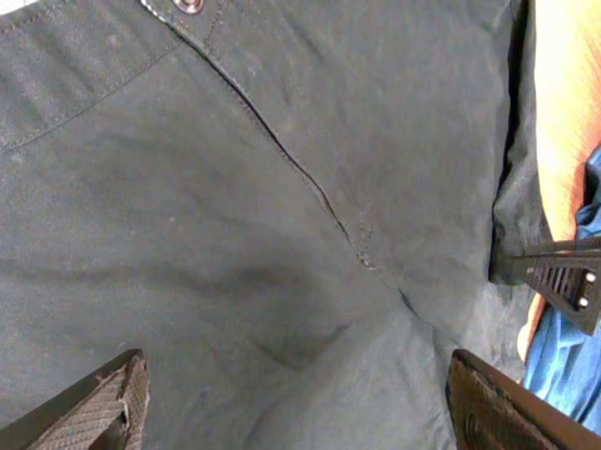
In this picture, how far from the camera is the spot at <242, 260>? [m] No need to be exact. Somewhere near 0.22 meters.
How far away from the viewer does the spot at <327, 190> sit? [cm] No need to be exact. 25 centimeters from the camera.
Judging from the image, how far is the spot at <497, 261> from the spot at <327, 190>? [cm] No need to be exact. About 24 centimeters apart.
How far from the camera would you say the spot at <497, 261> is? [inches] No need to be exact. I'd estimate 16 inches.
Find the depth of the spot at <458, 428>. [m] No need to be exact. Roughly 0.09 meters.
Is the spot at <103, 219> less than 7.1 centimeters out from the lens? no
